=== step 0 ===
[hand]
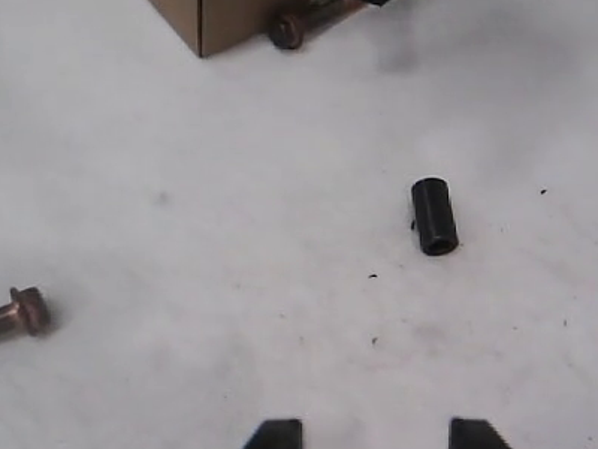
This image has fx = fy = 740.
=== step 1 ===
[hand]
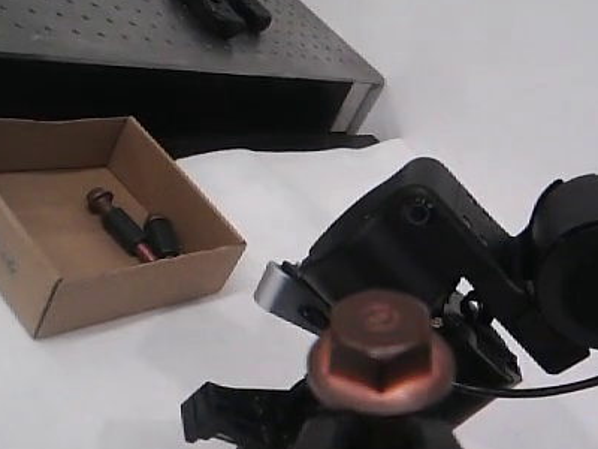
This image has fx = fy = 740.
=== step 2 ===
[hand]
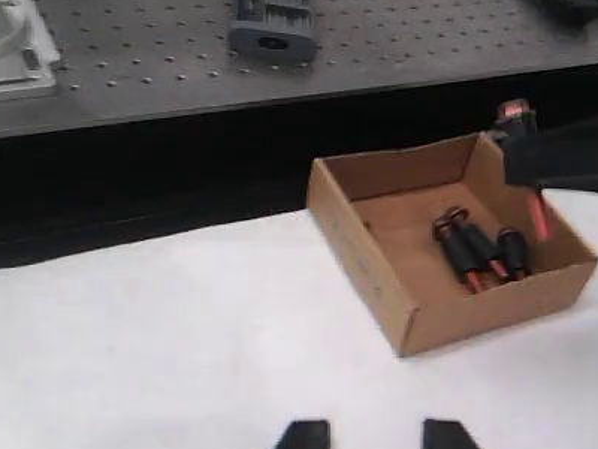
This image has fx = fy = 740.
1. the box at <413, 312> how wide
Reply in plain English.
The box at <413, 312>: about 6.1 inches.
